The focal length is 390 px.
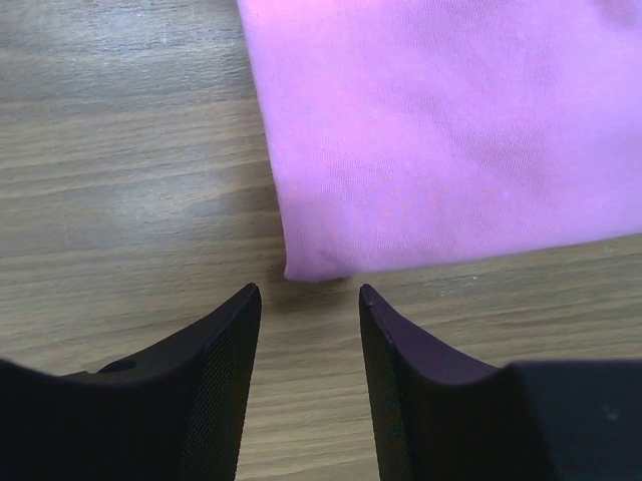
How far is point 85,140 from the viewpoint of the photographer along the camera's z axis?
13.3 cm

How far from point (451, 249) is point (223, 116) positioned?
0.101 m

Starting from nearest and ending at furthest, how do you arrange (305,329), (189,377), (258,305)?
(189,377)
(258,305)
(305,329)

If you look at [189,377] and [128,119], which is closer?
[189,377]

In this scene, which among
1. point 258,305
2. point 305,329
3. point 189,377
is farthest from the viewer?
point 305,329

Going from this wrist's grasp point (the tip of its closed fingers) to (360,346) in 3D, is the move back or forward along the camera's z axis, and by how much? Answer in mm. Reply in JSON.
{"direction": "forward", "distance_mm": 29}

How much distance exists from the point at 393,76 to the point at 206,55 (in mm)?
61

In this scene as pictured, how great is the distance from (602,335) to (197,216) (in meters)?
0.192

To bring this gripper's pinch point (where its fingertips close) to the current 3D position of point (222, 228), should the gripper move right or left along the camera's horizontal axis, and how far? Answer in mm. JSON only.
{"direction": "left", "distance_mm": 32}

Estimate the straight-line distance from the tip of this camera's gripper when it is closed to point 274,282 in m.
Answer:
0.019

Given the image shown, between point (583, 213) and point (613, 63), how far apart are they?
56 millimetres

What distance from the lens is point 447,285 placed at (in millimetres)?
168

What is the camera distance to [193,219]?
0.483 ft

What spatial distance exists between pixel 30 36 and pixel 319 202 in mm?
104

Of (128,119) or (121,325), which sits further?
(121,325)

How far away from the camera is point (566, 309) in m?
0.178

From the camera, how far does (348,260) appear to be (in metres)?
0.159

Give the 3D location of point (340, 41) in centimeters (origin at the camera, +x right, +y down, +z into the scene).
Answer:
(0.5, -6.5, 12.5)

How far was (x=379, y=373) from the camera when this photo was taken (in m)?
0.100

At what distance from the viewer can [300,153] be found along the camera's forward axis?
140 mm

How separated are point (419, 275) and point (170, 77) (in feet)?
0.389

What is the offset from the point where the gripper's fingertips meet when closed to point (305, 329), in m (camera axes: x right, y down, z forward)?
(-0.002, 0.018, 0.023)

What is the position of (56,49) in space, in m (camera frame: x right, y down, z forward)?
(-0.083, -0.061, 0.121)

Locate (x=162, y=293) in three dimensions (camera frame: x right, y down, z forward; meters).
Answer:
(-0.066, 0.019, 0.160)

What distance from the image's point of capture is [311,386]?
0.187 m

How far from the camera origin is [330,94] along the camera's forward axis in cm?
13.2
